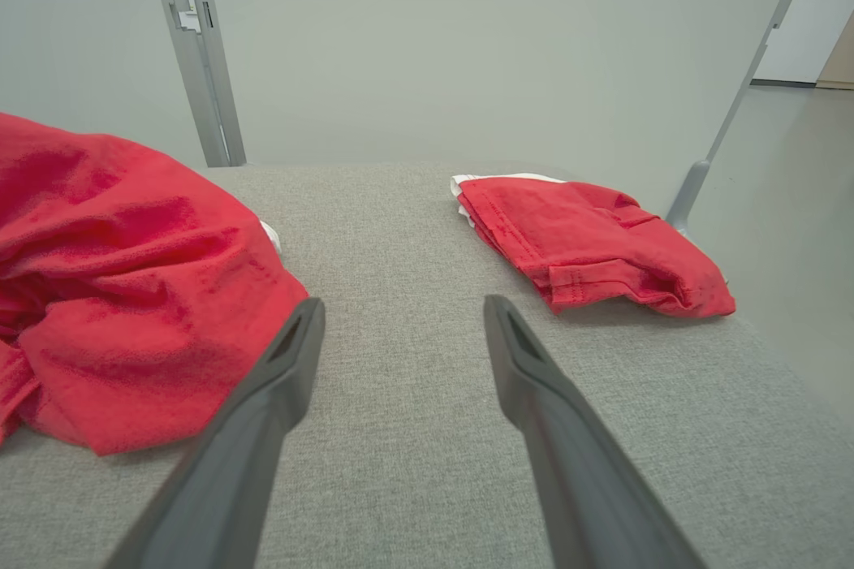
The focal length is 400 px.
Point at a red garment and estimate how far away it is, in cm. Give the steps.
Location: (114, 262)
Edges: (88, 135), (88, 446)
Size in the image = 446 − 135 = 311 px
Actual size ≈ 13.9 cm
Depth = focal length × actual size ÷ size in the image = 400 × 13.9 ÷ 311 = 17.9 cm
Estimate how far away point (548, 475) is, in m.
0.068
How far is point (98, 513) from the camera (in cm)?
16.3
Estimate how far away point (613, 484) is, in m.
0.060
